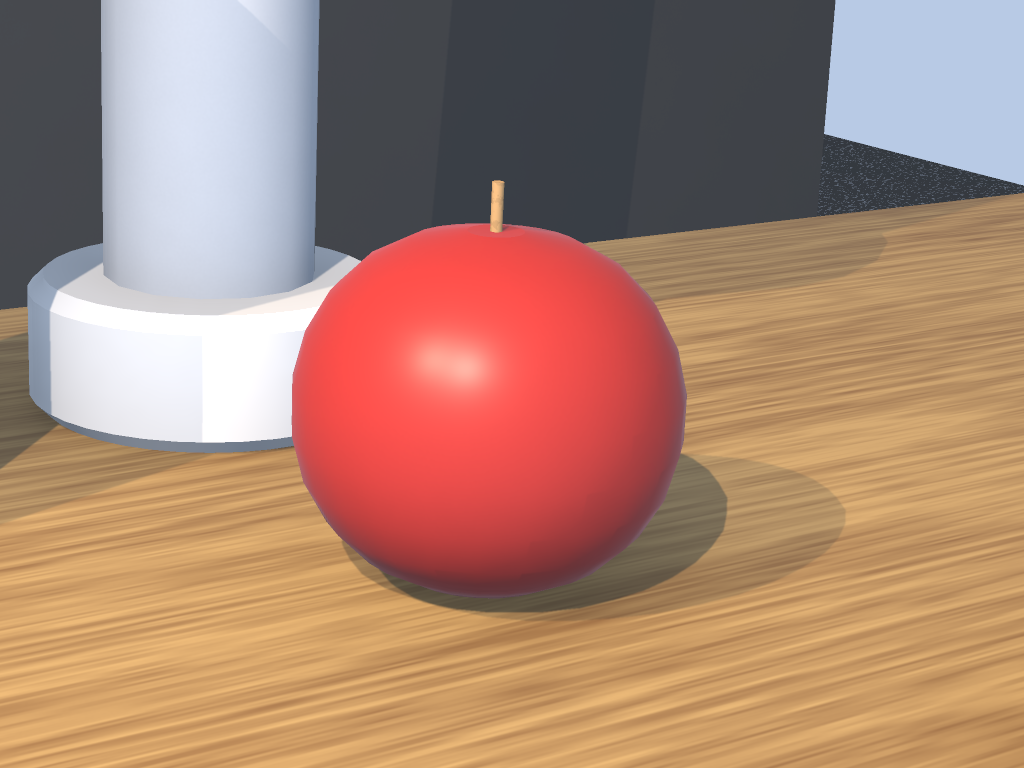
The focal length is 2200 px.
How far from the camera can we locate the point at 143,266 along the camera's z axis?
21.54 inches

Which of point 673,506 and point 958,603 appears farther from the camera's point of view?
point 673,506

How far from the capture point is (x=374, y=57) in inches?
35.54

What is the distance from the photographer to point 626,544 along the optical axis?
449 mm

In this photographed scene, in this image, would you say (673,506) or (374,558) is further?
(673,506)

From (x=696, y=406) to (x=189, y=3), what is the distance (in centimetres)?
17.5

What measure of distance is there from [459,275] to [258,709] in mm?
93

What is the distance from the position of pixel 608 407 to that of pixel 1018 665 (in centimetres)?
9.8

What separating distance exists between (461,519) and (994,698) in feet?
0.35

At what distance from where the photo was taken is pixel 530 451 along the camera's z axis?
16.54 inches

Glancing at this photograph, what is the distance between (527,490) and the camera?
0.42 m

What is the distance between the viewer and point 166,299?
1.784 feet

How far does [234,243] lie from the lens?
1.783ft

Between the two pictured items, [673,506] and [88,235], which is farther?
[88,235]

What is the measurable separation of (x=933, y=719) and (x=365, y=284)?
5.47 inches

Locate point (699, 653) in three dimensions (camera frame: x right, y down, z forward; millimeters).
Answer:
(37, 54, 437)

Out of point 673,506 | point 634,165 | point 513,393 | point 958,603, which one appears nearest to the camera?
point 513,393

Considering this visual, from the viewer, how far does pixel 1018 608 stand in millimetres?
467

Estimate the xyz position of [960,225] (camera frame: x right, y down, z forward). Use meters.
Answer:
(0.170, -0.060, 0.834)

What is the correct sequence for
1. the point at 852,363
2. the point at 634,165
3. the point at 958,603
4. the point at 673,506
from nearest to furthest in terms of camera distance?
the point at 958,603
the point at 673,506
the point at 852,363
the point at 634,165

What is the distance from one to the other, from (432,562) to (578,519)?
3.0 cm

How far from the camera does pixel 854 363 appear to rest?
644mm

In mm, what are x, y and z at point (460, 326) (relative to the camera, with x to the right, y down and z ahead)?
(-10, -11, 423)
